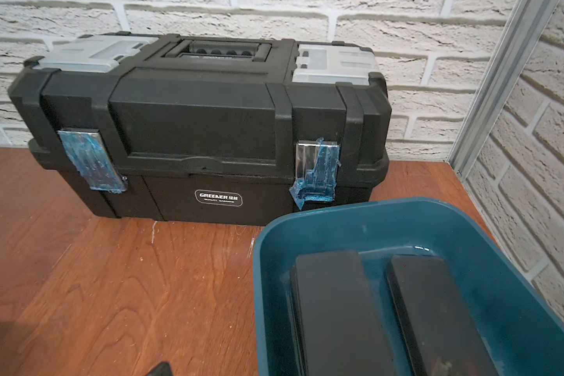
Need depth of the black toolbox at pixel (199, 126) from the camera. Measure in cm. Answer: ~25.9 cm
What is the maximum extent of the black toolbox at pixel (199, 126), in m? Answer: ~0.369 m
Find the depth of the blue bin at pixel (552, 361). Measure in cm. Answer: ~22.8 cm
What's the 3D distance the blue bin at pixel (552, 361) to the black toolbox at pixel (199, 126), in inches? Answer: ~14.9 in
